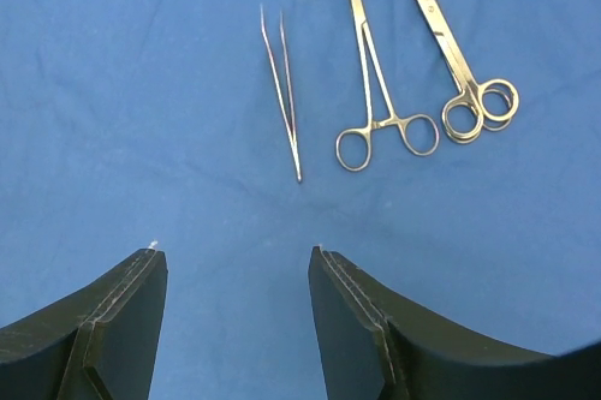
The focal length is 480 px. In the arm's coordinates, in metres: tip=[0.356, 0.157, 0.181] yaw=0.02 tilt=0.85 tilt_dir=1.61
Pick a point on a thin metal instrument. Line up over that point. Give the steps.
Thin metal instrument: at (290, 117)
Where the gripper would land: (238, 217)
Error right in the image ≈ 0.034 m
Error up in the image ≈ 0.068 m
Image right, in the arm's axes = (cos(yaw), sin(yaw)) = (cos(0.02), sin(0.02)) = (1.000, 0.020)
Image up, in the arm's axes = (-sin(yaw), cos(yaw)) = (-0.020, 1.000)
Move = error right · image right + error up · image up = 0.034 · (1.000, 0.020) + 0.068 · (-0.020, 1.000) = (0.033, 0.069) m
Target = tip + move = (0.356, 0.157) + (0.033, 0.069) = (0.389, 0.226) m
Length of the move = √(0.033² + 0.069²) = 0.076 m
Already lined up (within 0.02 m)? 0.076 ≥ 0.02, so no
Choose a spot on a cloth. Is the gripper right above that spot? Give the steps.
Cloth: at (76, 51)
Where the gripper would land: (238, 217)
Error right in the image ≈ -0.111 m
Error up in the image ≈ 0.112 m
Image right, in the arm's axes = (cos(yaw), sin(yaw)) = (cos(0.02), sin(0.02)) = (1.000, 0.020)
Image up, in the arm's axes = (-sin(yaw), cos(yaw)) = (-0.020, 1.000)
Move = error right · image right + error up · image up = -0.111 · (1.000, 0.020) + 0.112 · (-0.020, 1.000) = (-0.113, 0.110) m
Target = tip + move = (0.356, 0.157) + (-0.113, 0.110) = (0.243, 0.267) m
Length of the move = √((-0.113)² + 0.110²) = 0.158 m
Lined up (within 0.02 m)? 0.158 ≥ 0.02, so no
